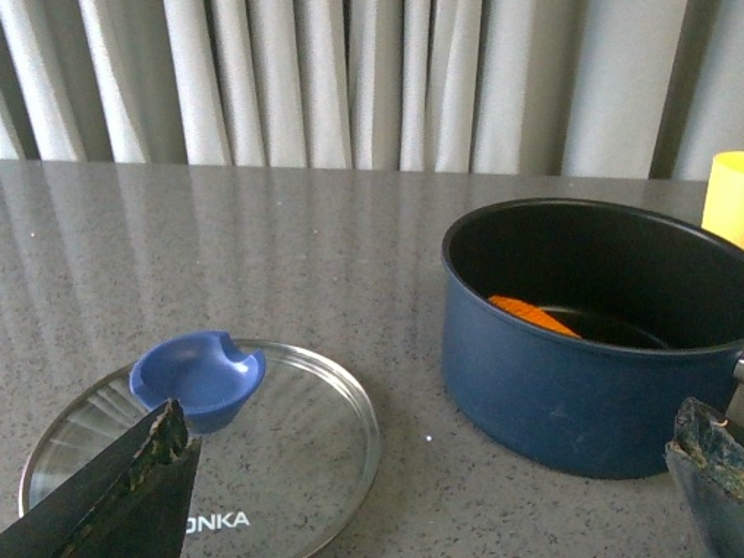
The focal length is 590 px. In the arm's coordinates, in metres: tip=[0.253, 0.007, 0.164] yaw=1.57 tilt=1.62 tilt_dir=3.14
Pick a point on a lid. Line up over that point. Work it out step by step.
Lid: at (280, 467)
Going straight down, the gripper lands: below the image
Offset right in the image: about -0.047 m
Offset up in the image: about 0.136 m
Image right, in the arm's axes = (cos(yaw), sin(yaw)) = (cos(1.57), sin(1.57)) = (0.001, 1.000)
Image up, in the arm's axes = (-sin(yaw), cos(yaw)) = (-1.000, 0.001)
Move = offset right * image right + offset up * image up = -0.047 * (0.001, 1.000) + 0.136 * (-1.000, 0.001) = (-0.136, -0.047) m
Target = tip + move = (0.253, 0.007) + (-0.136, -0.047) = (0.117, -0.040) m
Length of the move = sqrt((-0.136)^2 + (-0.047)^2) = 0.144 m
Lined up before the move (within 0.02 m)? 0.144 >= 0.02, so no
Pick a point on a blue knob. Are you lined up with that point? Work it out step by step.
Blue knob: at (199, 377)
Going straight down, the gripper lands: below the image
Offset right in the image: about -0.087 m
Offset up in the image: about 0.153 m
Image right, in the arm's axes = (cos(yaw), sin(yaw)) = (cos(1.57), sin(1.57)) = (0.001, 1.000)
Image up, in the arm's axes = (-sin(yaw), cos(yaw)) = (-1.000, 0.001)
Move = offset right * image right + offset up * image up = -0.087 * (0.001, 1.000) + 0.153 * (-1.000, 0.001) = (-0.153, -0.087) m
Target = tip + move = (0.253, 0.007) + (-0.153, -0.087) = (0.100, -0.080) m
Length of the move = sqrt((-0.153)^2 + (-0.087)^2) = 0.176 m
Lined up (within 0.02 m)? 0.176 >= 0.02, so no
